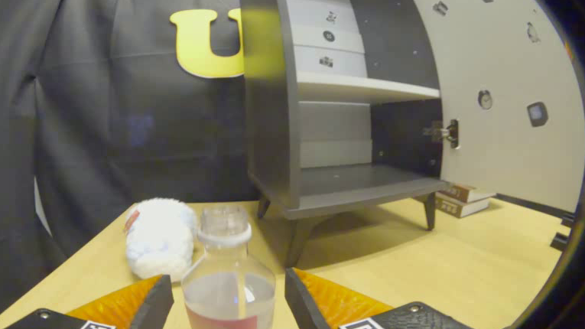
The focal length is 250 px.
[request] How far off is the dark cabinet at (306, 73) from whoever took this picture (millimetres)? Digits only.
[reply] 342
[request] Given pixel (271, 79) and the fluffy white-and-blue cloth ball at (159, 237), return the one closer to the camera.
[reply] fluffy white-and-blue cloth ball at (159, 237)
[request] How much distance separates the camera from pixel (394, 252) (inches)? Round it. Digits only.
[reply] 17
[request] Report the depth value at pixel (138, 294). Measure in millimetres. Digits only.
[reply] 100
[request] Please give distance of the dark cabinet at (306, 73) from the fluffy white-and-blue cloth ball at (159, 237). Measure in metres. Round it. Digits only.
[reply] 0.36
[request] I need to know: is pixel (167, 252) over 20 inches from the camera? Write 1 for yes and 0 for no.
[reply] 0
